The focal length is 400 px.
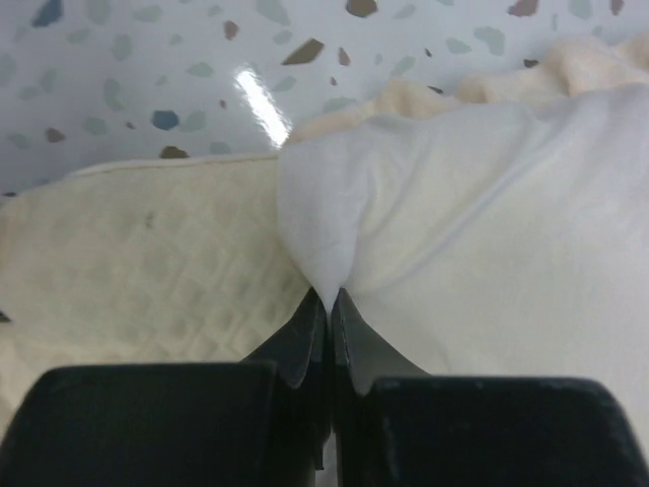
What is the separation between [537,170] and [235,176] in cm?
14.1

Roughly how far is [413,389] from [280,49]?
0.798 ft

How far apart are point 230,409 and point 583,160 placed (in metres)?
0.21

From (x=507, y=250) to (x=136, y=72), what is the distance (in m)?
0.23

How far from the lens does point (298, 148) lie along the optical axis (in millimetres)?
151

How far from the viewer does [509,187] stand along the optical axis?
7.30 inches

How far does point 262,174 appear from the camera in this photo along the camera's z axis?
14.1 centimetres

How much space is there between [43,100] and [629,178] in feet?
1.05

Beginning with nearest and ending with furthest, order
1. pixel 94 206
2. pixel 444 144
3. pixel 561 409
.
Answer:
pixel 561 409 → pixel 94 206 → pixel 444 144

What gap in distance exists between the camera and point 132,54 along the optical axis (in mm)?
230

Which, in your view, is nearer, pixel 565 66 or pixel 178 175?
pixel 178 175

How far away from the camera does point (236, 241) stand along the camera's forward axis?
0.14m

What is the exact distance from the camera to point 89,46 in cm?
22.8

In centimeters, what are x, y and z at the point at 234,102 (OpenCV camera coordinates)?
(-5.8, -8.6, 23.4)

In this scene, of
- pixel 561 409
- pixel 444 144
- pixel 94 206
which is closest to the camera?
pixel 561 409

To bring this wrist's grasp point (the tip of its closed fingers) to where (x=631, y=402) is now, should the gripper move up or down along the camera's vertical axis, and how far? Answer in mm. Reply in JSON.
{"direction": "down", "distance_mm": 58}

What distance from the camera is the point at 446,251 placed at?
0.602 feet

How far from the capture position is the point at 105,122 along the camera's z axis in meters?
0.23

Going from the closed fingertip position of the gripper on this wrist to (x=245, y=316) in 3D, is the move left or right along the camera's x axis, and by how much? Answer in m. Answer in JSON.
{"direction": "left", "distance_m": 0.029}

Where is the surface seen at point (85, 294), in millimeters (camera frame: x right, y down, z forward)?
(-80, 14, 128)

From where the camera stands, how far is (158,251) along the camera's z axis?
0.13 metres

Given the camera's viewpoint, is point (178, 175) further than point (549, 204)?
No

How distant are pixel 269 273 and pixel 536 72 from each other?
0.662ft

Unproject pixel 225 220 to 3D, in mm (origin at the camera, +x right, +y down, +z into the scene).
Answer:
(-36, -10, 136)

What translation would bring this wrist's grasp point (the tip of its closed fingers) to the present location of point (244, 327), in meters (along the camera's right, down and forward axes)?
(-0.030, 0.009, -0.009)

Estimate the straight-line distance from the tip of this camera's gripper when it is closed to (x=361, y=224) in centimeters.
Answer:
3.5
